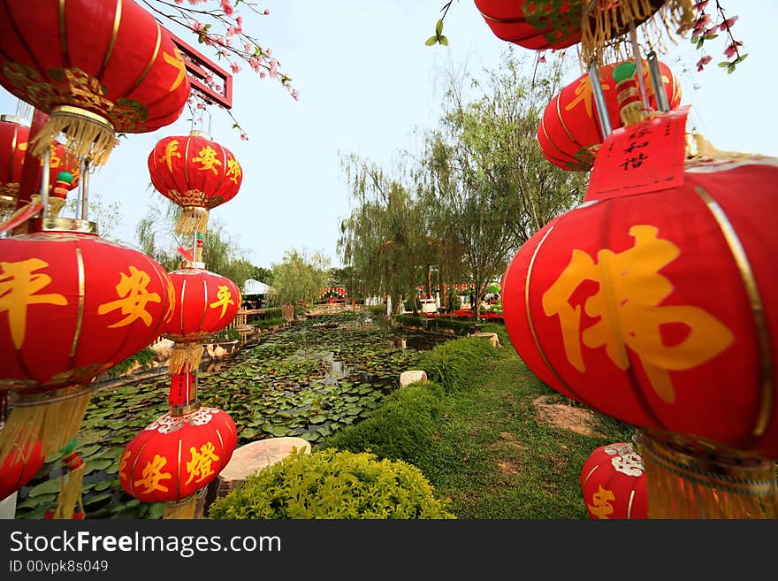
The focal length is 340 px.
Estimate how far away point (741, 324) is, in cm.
35.3
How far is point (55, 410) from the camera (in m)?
0.63
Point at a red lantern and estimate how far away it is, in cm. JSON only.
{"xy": [582, 118], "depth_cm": 82.5}
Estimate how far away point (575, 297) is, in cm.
42.5
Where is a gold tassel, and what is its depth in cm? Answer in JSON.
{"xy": [77, 134], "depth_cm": 68.0}
